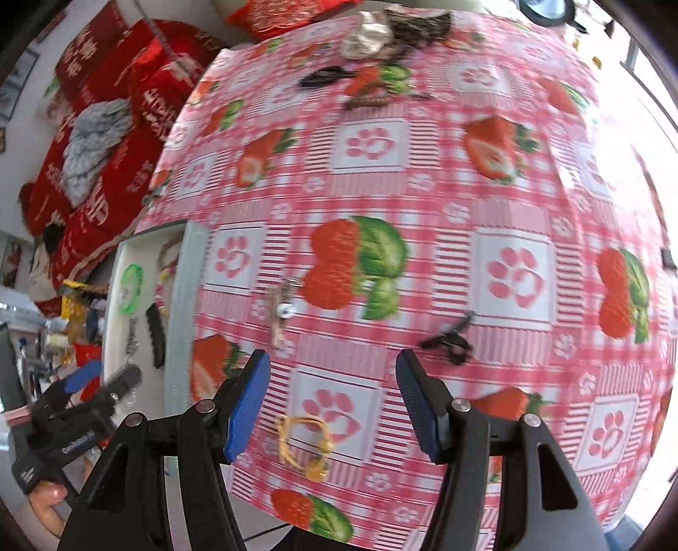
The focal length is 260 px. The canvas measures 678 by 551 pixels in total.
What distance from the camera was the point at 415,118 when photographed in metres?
0.21

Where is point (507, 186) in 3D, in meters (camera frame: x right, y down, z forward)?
(0.145, -0.085, 0.168)

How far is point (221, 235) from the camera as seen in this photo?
0.26 metres

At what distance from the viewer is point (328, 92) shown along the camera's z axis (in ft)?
0.85

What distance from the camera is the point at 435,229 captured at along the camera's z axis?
0.18m

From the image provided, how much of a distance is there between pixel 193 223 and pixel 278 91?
237 millimetres

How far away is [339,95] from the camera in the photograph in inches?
9.89

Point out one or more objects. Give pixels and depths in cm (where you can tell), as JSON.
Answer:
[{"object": "pink strawberry-print tablecloth", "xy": [424, 190], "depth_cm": 19.4}, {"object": "beaded charm", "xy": [281, 312], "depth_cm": 20.9}, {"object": "small black clip", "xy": [449, 339], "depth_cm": 15.5}, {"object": "yellow cord bracelet", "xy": [306, 444]}]

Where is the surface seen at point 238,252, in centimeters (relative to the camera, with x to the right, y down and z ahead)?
(-9.3, -3.7, 24.8)

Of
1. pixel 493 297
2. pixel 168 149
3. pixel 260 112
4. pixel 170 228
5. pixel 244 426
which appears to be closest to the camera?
pixel 244 426

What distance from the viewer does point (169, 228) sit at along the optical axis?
27.0 cm

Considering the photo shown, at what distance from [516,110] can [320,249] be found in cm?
25.9

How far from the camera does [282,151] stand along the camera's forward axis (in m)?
0.26

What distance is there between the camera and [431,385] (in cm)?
8.6

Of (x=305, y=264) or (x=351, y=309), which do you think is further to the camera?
(x=305, y=264)

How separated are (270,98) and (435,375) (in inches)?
15.65

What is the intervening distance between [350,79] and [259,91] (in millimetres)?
158

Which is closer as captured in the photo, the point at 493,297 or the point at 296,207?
the point at 493,297
